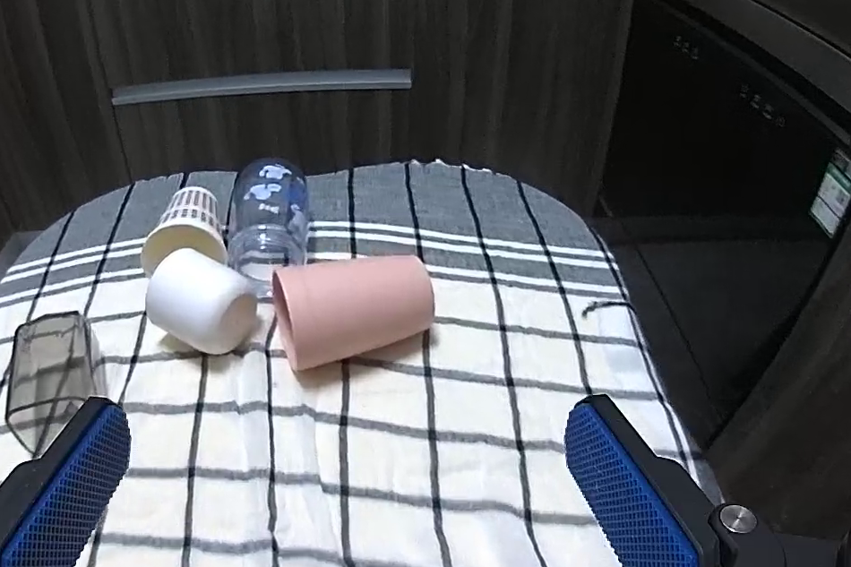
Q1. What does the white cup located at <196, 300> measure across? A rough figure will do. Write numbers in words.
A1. eighty-three millimetres

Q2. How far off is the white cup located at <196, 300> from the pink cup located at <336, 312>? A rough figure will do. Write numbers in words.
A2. ninety-nine millimetres

